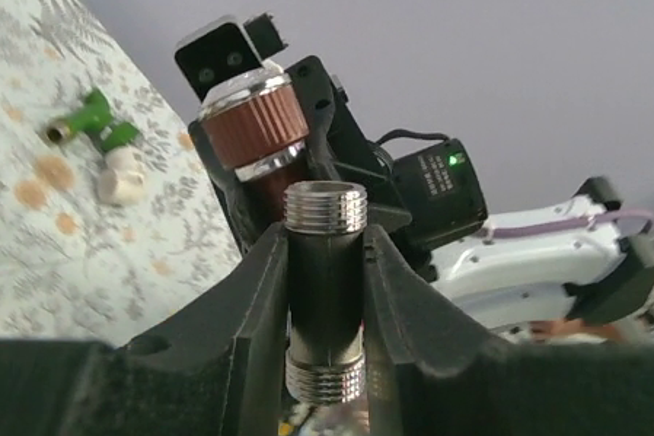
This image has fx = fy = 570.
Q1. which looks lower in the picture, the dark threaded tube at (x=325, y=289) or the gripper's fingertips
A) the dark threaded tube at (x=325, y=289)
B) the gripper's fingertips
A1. A) the dark threaded tube at (x=325, y=289)

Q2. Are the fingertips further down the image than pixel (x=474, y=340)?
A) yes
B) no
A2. B) no

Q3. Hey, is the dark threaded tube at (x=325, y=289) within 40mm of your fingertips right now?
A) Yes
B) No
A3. A) Yes

